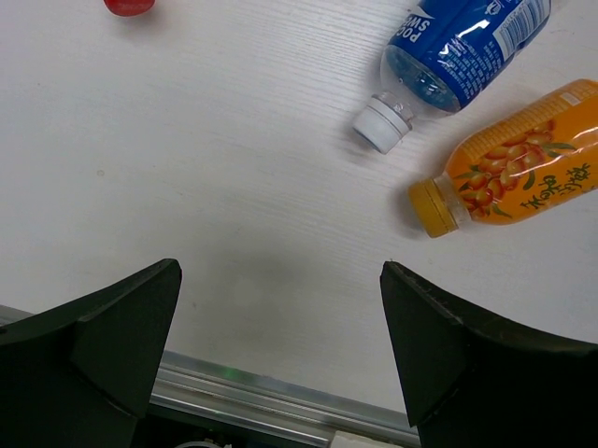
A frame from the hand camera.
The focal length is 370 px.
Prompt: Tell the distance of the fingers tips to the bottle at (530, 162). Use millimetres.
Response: Roughly 154 millimetres.

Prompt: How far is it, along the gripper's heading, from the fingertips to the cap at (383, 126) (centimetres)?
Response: Roughly 10.0 centimetres.

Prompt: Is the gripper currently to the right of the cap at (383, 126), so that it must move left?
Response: No.

